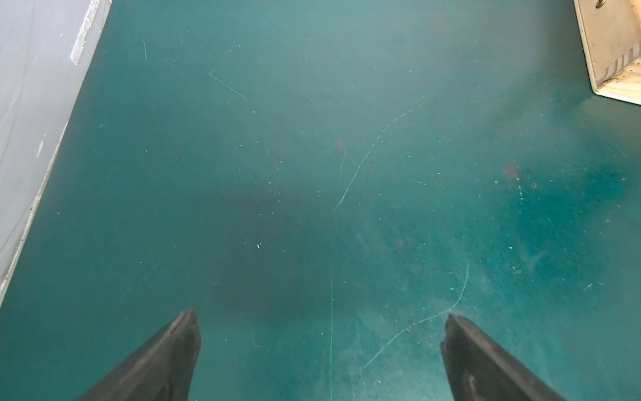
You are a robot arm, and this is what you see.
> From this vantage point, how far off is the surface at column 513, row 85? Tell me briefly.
Close to 26.7 centimeters.
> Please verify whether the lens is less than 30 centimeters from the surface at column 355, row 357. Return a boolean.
true
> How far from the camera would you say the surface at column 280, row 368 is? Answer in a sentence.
The surface at column 280, row 368 sits about 17.9 centimeters away.
